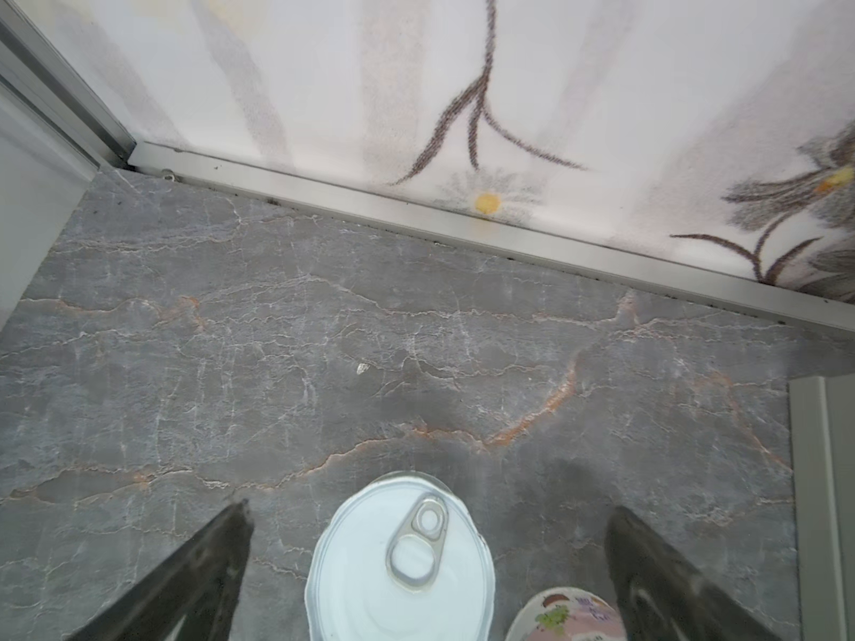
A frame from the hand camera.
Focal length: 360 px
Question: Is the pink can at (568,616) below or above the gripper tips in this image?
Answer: below

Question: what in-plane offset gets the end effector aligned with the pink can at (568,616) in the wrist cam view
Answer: right: 6.8 centimeters; down: 10.7 centimeters

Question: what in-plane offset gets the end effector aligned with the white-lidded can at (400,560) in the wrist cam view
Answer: left: 0.9 centimeters; down: 6.0 centimeters

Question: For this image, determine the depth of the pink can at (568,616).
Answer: 16.9 centimeters

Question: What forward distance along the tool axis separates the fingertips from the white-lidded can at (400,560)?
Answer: 2.7 centimeters

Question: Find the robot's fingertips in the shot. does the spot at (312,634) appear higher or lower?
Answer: lower

